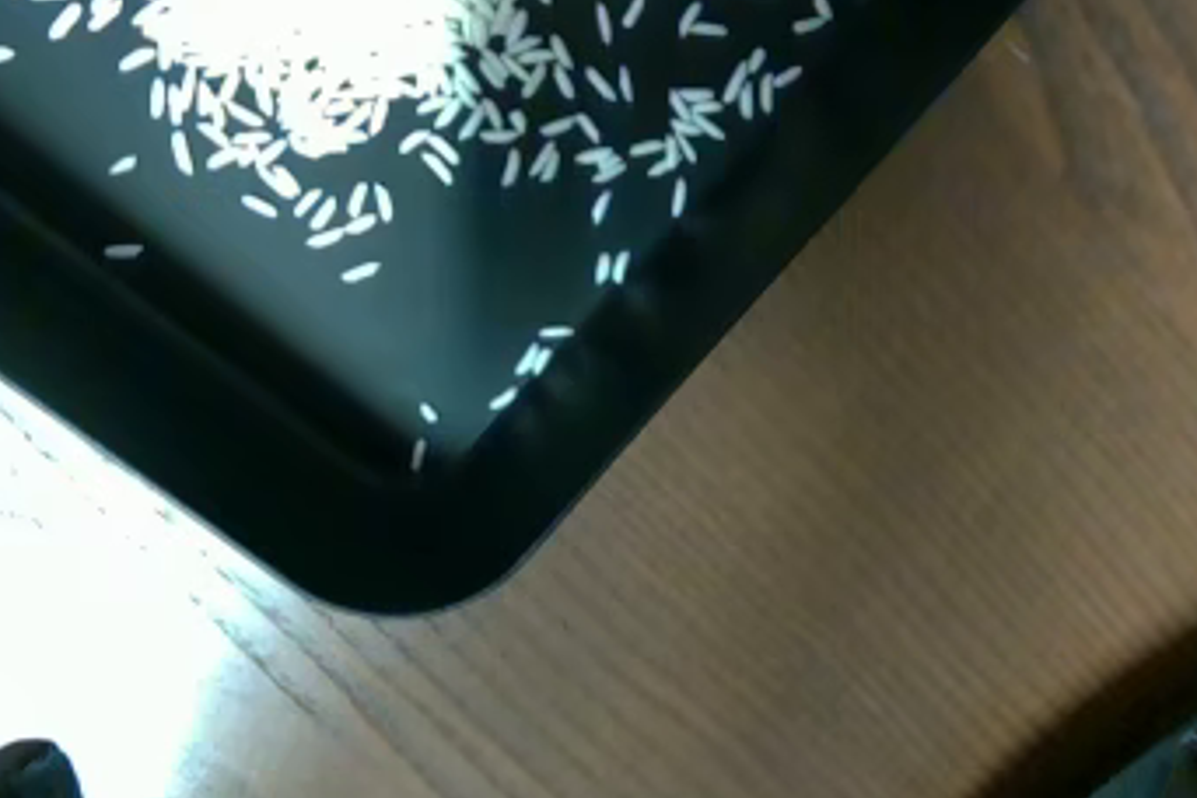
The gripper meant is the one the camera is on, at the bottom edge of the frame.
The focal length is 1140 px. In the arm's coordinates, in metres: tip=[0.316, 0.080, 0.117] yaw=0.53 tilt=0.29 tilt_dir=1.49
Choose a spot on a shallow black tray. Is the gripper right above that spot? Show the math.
Shallow black tray: pixel (159, 344)
Going straight down, the gripper lands at: (512, 452)
Gap right in the picture ~ -0.060 m
Gap up in the picture ~ 0.018 m
Picture right, in the arm's axes = (cos(yaw), sin(yaw)) = (cos(0.53), sin(0.53)) = (0.863, 0.506)
Picture up, in the arm's axes = (-sin(yaw), cos(yaw)) = (-0.506, 0.863)
Move = gap right * picture right + gap up * picture up = -0.060 * (0.863, 0.506) + 0.018 * (-0.506, 0.863) = (-0.061, -0.015) m
New position = tip + move = (0.316, 0.080) + (-0.061, -0.015) = (0.255, 0.065) m
Distance to move = sqrt((-0.061)**2 + (-0.015)**2) = 0.063 m
Lined up (within 0.02 m)? 0.063 >= 0.02, so no
